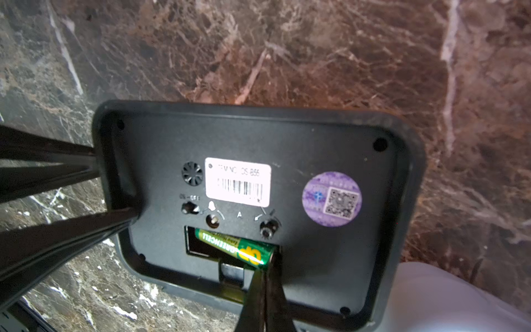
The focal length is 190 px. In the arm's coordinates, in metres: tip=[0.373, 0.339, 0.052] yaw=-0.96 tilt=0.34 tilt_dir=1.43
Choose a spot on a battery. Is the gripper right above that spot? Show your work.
Battery: at (238, 248)
Where the gripper would land: (277, 235)
Error right in the image ≈ -0.013 m
Error up in the image ≈ 0.015 m (measured parallel to the ground, though from here the point appears below the landing spot)
Image right, in the arm's axes = (cos(yaw), sin(yaw)) = (cos(-0.96), sin(-0.96)) = (0.574, -0.819)
Image up, in the arm's axes = (-sin(yaw), cos(yaw)) = (0.819, 0.574)
Move = error right · image right + error up · image up = -0.013 · (0.574, -0.819) + 0.015 · (0.819, 0.574) = (0.005, 0.019) m
Target = tip + move = (0.373, 0.339) + (0.005, 0.019) = (0.378, 0.358) m
Distance to move = √(0.005² + 0.019²) = 0.01965 m
Lined up (within 0.02 m)? 0.01965 < 0.02, so yes
